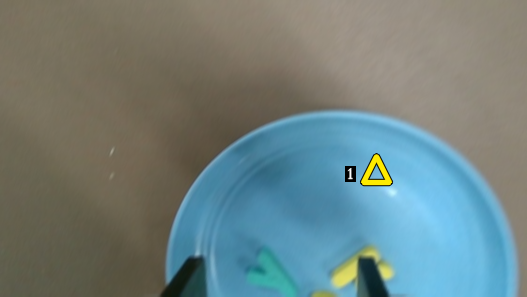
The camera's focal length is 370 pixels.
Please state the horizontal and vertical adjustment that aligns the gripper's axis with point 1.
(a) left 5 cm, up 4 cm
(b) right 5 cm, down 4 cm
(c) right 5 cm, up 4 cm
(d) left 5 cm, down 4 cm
c
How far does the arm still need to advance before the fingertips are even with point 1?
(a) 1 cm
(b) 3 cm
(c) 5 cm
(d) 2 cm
c
